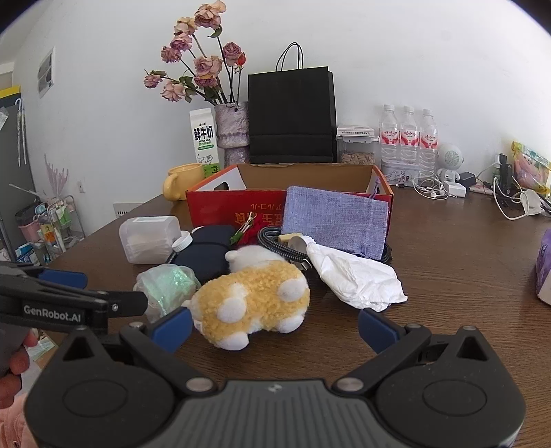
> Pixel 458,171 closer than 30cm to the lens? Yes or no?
no
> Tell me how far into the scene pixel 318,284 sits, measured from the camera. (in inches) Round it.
11in
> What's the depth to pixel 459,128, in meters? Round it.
0.58m
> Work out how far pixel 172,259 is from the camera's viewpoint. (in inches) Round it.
12in
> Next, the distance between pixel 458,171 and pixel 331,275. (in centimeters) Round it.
72cm
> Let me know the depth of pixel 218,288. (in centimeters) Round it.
19cm
